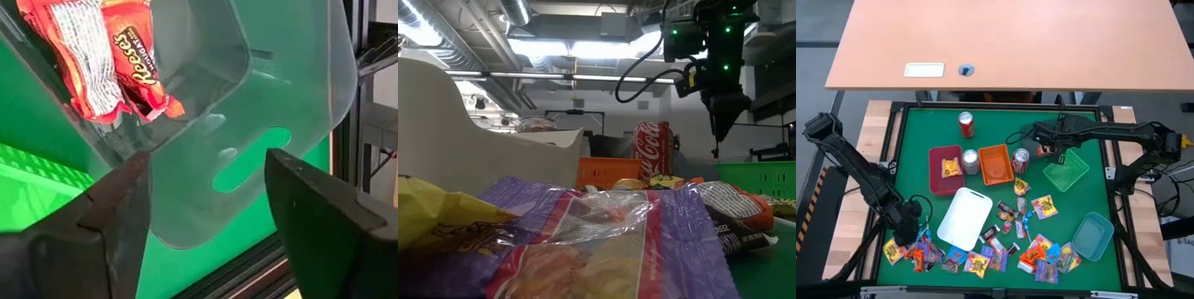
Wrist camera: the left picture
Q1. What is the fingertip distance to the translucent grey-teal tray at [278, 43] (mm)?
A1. Around 133 mm to the translucent grey-teal tray at [278, 43].

